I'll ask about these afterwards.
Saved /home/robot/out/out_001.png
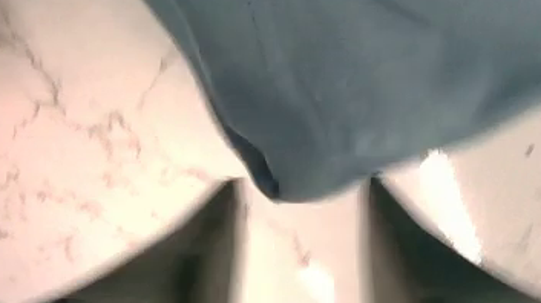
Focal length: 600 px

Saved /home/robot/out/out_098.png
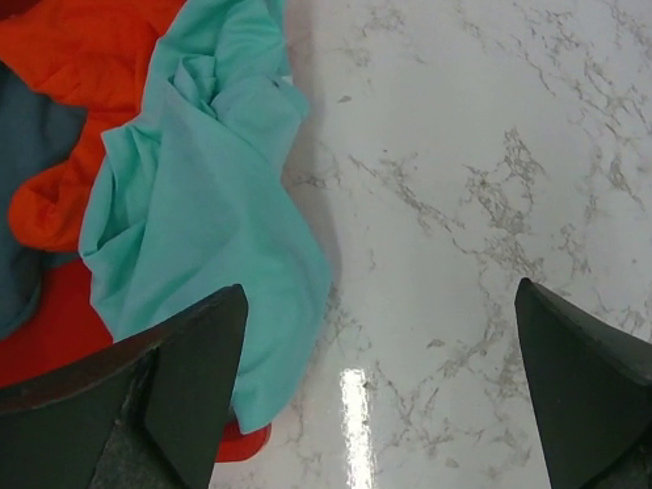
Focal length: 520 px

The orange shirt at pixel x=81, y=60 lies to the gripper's left.
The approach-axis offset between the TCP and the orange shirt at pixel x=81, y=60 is 31 cm.
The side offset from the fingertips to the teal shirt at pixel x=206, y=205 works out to 12 cm left.
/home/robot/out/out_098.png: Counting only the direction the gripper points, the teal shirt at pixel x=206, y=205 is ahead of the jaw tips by 16 cm.
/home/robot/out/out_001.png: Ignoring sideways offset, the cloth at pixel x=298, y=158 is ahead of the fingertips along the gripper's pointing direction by 2 cm.
